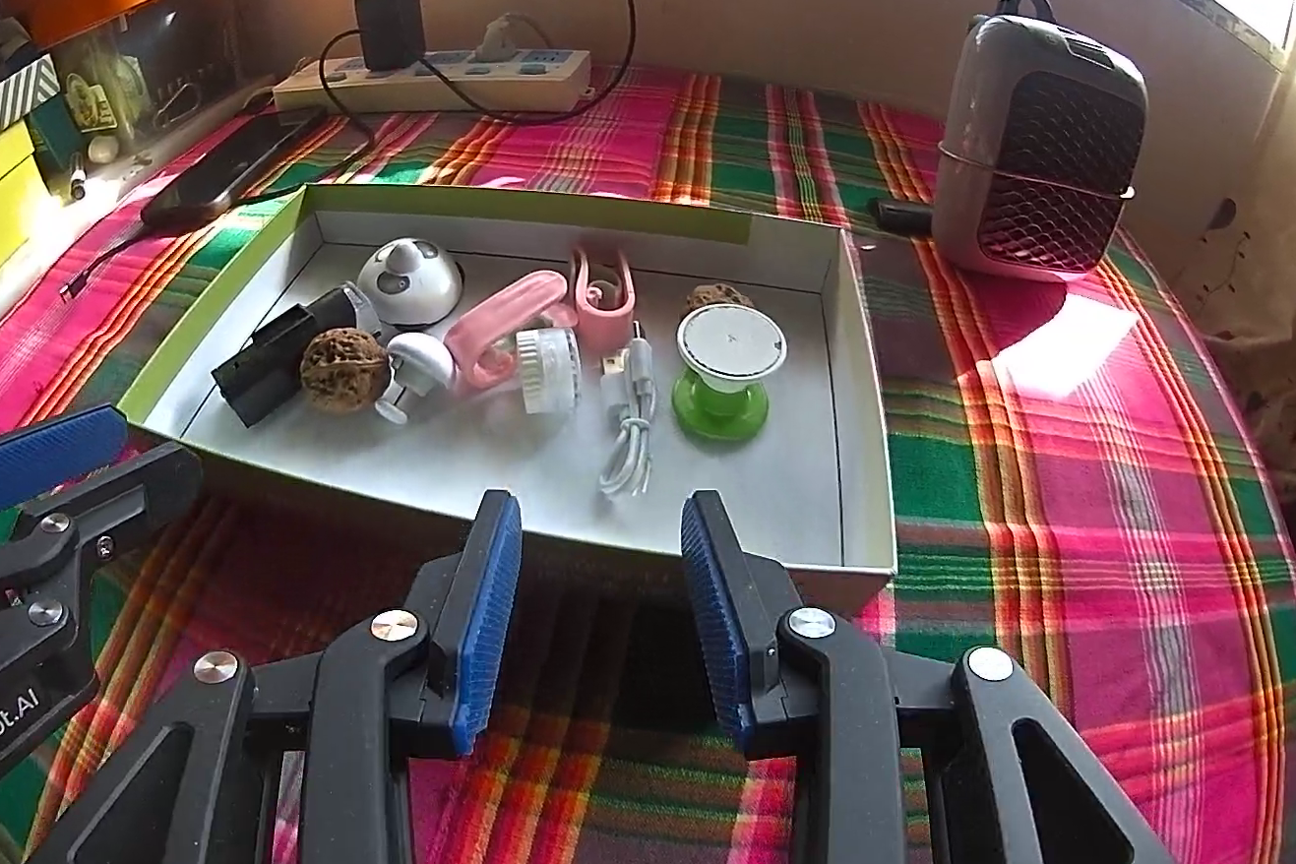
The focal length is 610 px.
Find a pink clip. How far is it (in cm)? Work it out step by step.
Location: (536, 298)
Edges: (457, 366), (567, 289)
Size in pixels = √((567 - 457)² + (366 - 289)²) = 134 px
Physical size ≈ 4.6 cm
Distance from the camera = focal length · physical size / size in pixels = 610 · 4.6 / 134 = 20.9 cm
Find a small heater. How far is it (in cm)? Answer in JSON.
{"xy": [1044, 130], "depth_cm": 20.0}
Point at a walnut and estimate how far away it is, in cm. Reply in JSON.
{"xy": [344, 369], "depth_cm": 18.7}
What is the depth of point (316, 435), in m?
0.20
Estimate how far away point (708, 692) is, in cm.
13.8
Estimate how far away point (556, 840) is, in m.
0.11
